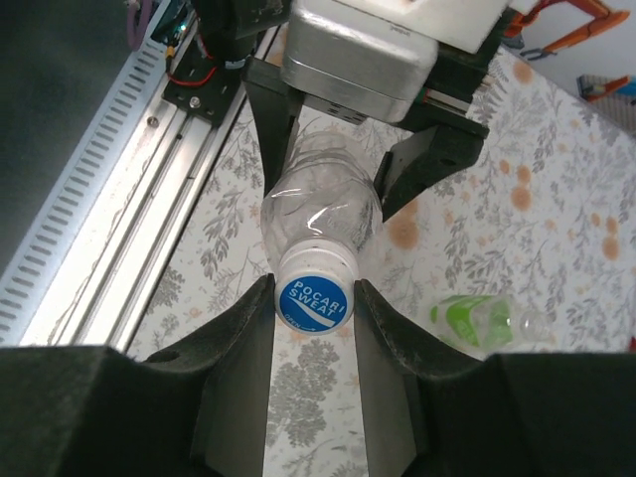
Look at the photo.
> With the origin at the aluminium rail at (109,188) and x increasing to the right in the image, is the green bottle at (478,320)'s x coordinate negative or positive?
(A) negative
(B) positive
(B)
> Seen from the camera, is the motion left or right when the hand shifts sideways from where the aluminium rail at (109,188) is to where the green bottle at (478,320) is?
(A) left
(B) right
(B)
> If this photo were rotated 180 degrees, which would then sit nearer the top edge, the green bottle at (478,320) or the aluminium rail at (109,188)?
(A) the aluminium rail
(B) the green bottle
(B)
